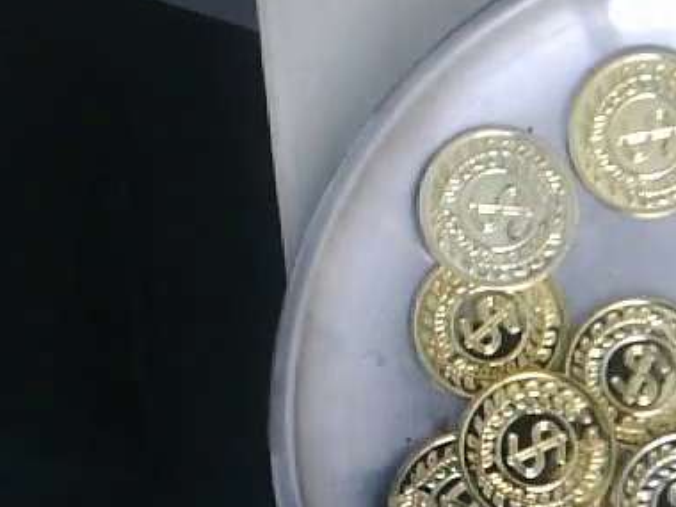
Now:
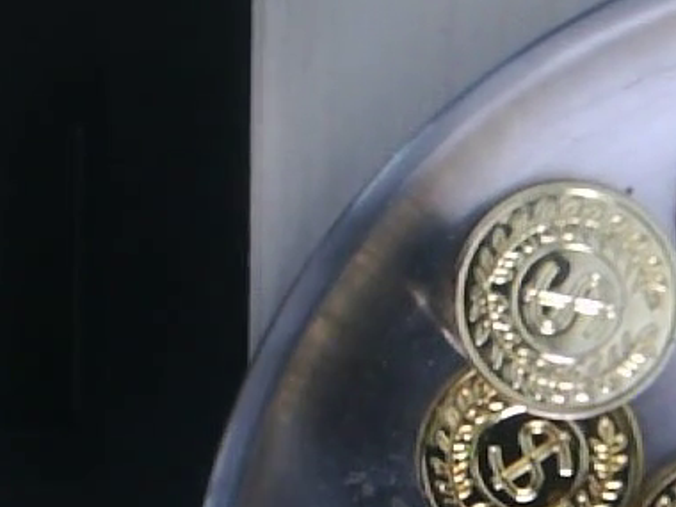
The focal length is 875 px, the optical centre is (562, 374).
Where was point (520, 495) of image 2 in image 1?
[486, 350]
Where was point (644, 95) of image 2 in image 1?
[528, 63]
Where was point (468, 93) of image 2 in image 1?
[409, 76]
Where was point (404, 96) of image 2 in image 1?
[369, 90]
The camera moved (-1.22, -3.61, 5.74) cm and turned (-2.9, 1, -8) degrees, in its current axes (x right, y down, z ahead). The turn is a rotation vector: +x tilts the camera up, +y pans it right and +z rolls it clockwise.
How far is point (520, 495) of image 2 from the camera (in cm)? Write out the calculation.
In image 1: (486, 350)
Lens distortion: small
Corrected for the turn = (486, 350) rotated by (2.9, -1, 8) degrees = (478, 294)
Shift in y = 294 - 495 = -201 px
Pixels from centre = 294 - 374 = -80 px
Depth = (focal length · move down - pixels from centre · move ahead) / shift = (875 · (-3.61) - (-80) · 5.74) / (-201) = (-3158.75 - (-459.2)) / (-201) = -2699.55 / (-201) = 13.4 cm
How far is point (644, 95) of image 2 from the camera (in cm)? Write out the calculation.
In image 1: (528, 63)
Lens distortion: small
Corrected for the turn = (528, 63) rotated by (2.9, -1, 8) degrees = (560, 9)
Shift in y = 9 - 95 = -86 px
Pixels from centre = 9 - 374 = -365 px
Depth = (focal length · move down - pixels from centre · move ahead) / shift = (875 · (-3.61) - (-365) · 5.74) / (-86) = (-3158.75 - (-2095.1)) / (-86) = -1063.65 / (-86) = 12.4 cm
